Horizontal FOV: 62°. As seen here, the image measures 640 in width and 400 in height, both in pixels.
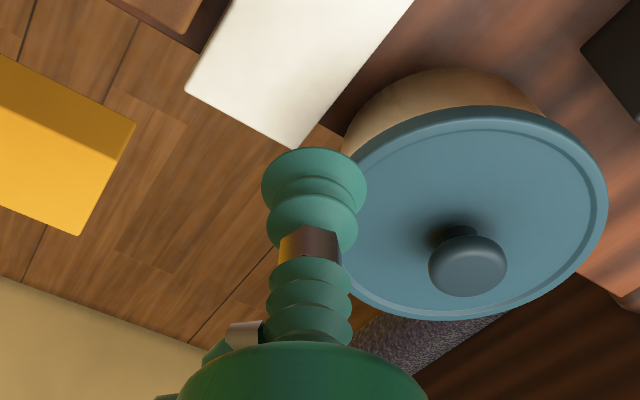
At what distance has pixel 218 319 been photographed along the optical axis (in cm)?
167.7

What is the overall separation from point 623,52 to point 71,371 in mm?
1625

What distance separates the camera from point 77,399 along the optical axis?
146.3 centimetres

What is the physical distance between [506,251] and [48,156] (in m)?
0.21

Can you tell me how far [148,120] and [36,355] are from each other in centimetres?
78.6

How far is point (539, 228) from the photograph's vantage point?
232mm

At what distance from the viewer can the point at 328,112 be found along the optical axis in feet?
0.86

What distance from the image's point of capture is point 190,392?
7.2cm

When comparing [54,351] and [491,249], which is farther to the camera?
[54,351]

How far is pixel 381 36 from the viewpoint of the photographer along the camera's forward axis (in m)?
0.22

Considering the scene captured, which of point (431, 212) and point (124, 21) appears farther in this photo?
point (124, 21)

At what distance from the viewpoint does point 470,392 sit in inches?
31.23

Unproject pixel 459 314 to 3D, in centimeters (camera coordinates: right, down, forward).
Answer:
(7.1, 5.9, 27.1)

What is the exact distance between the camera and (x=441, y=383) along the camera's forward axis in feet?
2.80

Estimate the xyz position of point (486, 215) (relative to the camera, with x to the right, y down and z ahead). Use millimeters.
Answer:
(72, 7, 228)

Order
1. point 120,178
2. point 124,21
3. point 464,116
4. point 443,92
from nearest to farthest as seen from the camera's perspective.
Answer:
point 464,116
point 443,92
point 124,21
point 120,178

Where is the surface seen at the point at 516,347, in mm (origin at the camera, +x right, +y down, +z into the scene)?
(281, 211, 757)

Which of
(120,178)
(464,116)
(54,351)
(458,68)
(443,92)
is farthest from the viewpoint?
(54,351)

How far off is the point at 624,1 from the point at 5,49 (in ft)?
3.87

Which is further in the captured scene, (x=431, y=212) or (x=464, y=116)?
(x=431, y=212)

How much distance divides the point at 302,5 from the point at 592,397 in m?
0.62

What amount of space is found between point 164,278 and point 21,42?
2.437 feet

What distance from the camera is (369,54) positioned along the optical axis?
0.22 m
